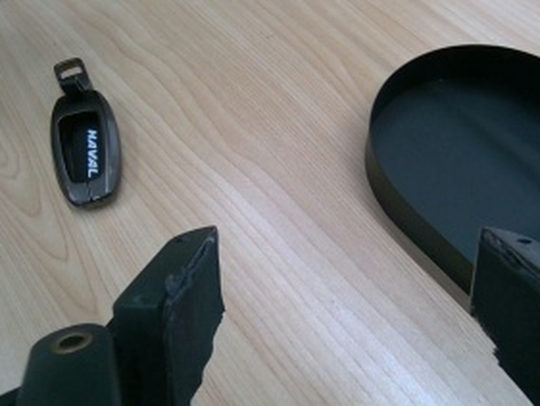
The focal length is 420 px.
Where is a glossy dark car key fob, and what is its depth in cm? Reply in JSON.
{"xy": [85, 149], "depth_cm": 26.8}
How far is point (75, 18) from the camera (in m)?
0.340
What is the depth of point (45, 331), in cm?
22.4
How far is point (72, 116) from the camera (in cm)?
26.8
